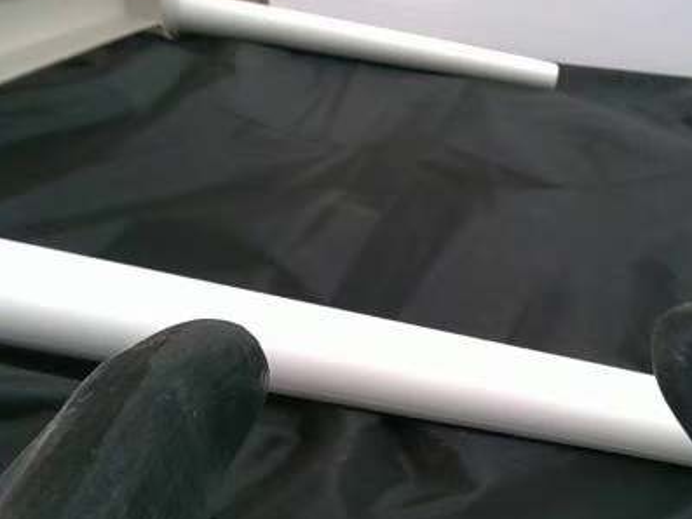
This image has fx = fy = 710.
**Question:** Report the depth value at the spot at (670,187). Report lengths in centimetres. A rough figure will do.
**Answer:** 37

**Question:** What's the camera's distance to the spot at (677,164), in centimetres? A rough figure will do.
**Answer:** 41

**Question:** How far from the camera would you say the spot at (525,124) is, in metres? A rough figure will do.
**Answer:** 0.48

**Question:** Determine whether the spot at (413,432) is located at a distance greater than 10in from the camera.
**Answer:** No

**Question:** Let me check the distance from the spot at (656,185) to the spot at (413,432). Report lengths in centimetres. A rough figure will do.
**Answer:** 25

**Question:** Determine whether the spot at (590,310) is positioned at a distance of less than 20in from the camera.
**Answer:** Yes

